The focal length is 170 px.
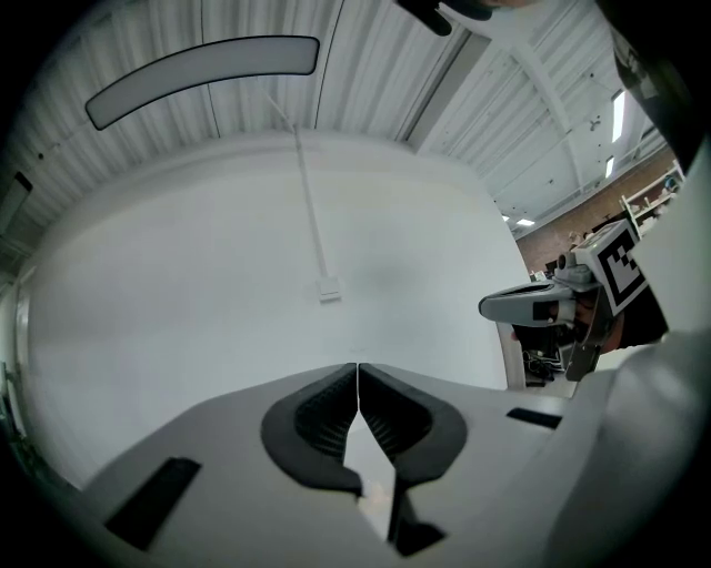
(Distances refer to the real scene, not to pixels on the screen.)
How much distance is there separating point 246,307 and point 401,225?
2.782ft

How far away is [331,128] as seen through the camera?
100.9 centimetres

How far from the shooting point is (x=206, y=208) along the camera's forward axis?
2.008ft

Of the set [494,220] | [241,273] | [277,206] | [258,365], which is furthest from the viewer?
[494,220]

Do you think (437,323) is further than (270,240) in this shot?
Yes

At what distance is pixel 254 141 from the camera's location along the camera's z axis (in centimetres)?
80.5

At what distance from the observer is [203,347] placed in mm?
474

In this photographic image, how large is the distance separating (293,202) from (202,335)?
0.700 meters

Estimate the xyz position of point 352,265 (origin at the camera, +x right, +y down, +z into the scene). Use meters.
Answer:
(-0.007, -0.075, 0.732)

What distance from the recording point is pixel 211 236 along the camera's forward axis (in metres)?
0.589

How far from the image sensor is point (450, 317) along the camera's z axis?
2.634 feet

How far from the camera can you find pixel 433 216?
0.992 metres

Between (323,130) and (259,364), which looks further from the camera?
(323,130)

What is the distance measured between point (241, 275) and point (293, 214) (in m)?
0.360

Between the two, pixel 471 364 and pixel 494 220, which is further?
pixel 494 220

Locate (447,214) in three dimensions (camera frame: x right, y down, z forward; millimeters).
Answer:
(657, -483, 1049)

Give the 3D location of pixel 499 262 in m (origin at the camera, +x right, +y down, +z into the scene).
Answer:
(1.176, -0.165, 1.104)

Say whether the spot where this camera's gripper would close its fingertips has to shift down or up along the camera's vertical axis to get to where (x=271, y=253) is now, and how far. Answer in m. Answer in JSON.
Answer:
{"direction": "up", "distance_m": 0.174}

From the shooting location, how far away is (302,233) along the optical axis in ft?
2.329

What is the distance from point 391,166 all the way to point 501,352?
4.891 feet

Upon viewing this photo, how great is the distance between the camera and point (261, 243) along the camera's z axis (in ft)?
2.120

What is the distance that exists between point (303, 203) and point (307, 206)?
1.04 inches

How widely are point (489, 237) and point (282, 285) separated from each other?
1.553 m

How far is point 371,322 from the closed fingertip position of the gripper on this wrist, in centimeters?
58.7

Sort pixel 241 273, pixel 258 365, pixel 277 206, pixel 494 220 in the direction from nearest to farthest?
pixel 258 365, pixel 241 273, pixel 277 206, pixel 494 220

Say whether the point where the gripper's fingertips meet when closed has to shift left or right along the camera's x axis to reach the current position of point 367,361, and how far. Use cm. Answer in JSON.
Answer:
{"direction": "right", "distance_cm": 4.4}

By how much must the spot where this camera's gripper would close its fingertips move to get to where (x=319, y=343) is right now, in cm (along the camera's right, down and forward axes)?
(-13.9, 17.6, 49.4)
